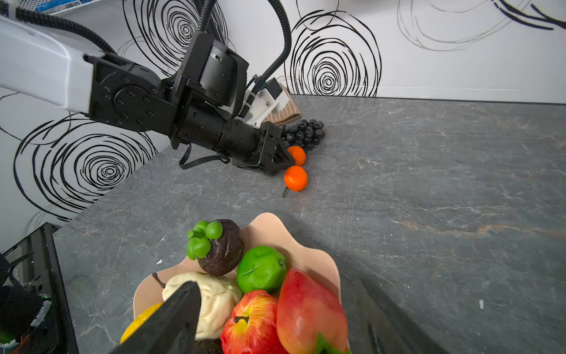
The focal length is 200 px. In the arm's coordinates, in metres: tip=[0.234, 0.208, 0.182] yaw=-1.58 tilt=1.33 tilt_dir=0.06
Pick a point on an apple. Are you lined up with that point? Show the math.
Apple: at (248, 336)
Going straight down, the gripper lands at: (304, 333)
Offset right in the picture ≈ -0.053 m
Offset up in the picture ≈ 0.006 m
Picture right, in the arm's axes = (cos(yaw), sin(yaw)) = (cos(-1.58), sin(-1.58)) = (-0.009, -1.000)
Picture up, in the arm's axes = (-sin(yaw), cos(yaw)) = (1.000, -0.009)
Move = offset right · picture right + offset up · picture up = -0.053 · (-0.009, -1.000) + 0.006 · (1.000, -0.009) = (0.006, 0.053) m
New position = tip + move = (0.234, 0.208) + (0.006, 0.053) = (0.240, 0.261) m
Distance to move = √(0.006² + 0.053²) = 0.053 m
Lined up (within 0.02 m)? 0.053 ≥ 0.02, so no
